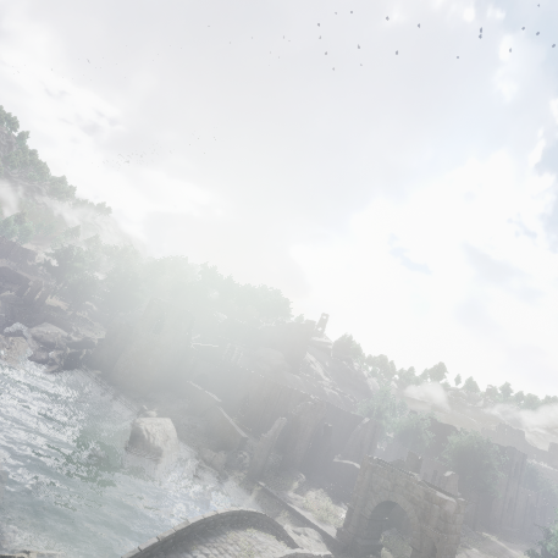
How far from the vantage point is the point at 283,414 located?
51854 mm

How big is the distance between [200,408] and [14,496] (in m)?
25.5

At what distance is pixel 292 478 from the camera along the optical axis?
132 ft

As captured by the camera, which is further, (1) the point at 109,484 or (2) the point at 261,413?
(2) the point at 261,413

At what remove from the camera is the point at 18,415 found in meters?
35.9

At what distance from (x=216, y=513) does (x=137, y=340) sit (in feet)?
123

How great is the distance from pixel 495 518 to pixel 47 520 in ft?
238

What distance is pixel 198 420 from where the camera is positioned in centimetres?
4610

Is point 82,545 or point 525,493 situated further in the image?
point 525,493

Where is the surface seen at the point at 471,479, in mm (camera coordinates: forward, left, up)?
(62156, -31181, -32032)

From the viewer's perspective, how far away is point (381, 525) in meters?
31.2

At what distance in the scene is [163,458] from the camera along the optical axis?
35.8m

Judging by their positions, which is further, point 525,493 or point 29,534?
point 525,493

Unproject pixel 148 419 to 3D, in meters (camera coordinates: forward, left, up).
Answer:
(37.65, 11.48, -12.60)

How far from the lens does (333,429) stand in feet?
187

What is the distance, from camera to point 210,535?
19058mm

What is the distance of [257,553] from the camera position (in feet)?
60.2

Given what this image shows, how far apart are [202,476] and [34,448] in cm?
1299

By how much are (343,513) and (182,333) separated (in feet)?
95.1

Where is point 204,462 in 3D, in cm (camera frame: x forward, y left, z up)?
(3861, 662, -1699)

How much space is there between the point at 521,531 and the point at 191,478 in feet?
228

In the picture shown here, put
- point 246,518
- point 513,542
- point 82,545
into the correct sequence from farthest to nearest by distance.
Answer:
point 513,542, point 82,545, point 246,518

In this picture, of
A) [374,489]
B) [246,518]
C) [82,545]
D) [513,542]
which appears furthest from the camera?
[513,542]
